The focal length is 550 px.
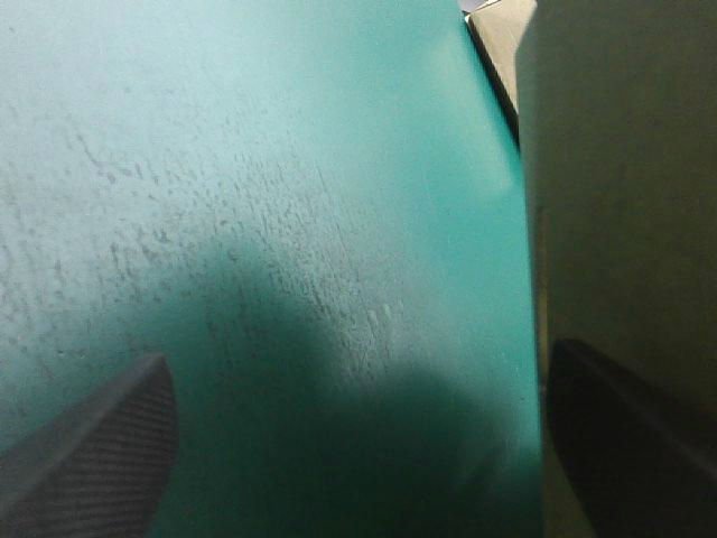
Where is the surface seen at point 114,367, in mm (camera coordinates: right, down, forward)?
(-56, 30, 131)

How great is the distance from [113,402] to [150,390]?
12mm

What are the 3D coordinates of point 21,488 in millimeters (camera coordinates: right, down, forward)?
(-42, 31, 71)

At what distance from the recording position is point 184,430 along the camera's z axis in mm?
138

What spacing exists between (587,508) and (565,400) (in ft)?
0.063

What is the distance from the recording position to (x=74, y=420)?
3.51 inches

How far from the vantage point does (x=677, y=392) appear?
9.9 cm

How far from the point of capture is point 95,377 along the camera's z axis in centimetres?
12.7

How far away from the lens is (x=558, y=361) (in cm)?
11.3

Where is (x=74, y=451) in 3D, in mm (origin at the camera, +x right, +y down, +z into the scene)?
(-41, 30, 81)

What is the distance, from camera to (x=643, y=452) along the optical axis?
8.4 cm

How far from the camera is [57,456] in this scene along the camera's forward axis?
7.9cm

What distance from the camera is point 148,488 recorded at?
0.347 ft

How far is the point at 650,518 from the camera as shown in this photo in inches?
3.26
